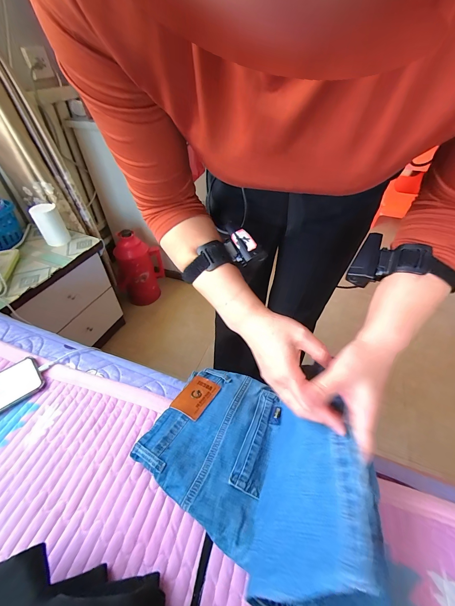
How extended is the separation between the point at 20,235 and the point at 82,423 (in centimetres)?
85.6

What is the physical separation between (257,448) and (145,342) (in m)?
0.88

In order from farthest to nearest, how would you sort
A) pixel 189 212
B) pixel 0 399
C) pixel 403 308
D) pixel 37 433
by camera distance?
pixel 0 399
pixel 37 433
pixel 189 212
pixel 403 308

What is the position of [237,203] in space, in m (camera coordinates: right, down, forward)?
(0.018, -0.183, 0.485)

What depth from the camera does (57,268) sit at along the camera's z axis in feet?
2.63

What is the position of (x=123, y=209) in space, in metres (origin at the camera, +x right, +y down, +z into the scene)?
(-0.520, -0.469, 1.318)

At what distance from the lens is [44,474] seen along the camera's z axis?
1.184ft

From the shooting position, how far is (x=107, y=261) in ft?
3.81

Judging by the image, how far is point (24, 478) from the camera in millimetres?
357

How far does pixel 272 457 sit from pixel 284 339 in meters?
0.18

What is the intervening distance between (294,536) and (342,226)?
466mm

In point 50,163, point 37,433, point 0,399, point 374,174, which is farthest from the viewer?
point 50,163

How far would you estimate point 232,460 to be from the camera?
0.36 metres

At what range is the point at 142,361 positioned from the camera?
3.512 ft

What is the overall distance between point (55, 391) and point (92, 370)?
0.06 m

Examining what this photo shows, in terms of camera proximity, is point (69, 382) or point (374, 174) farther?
point (69, 382)

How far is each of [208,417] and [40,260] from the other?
819 mm

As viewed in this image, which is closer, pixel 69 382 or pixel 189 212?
pixel 189 212

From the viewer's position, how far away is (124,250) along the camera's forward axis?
1.13m

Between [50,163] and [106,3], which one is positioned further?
[50,163]

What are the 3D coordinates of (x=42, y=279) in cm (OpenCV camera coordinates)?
(-54.2, -7.0, 77.0)

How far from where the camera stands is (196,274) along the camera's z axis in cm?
33.7

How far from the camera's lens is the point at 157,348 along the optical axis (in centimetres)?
113.7
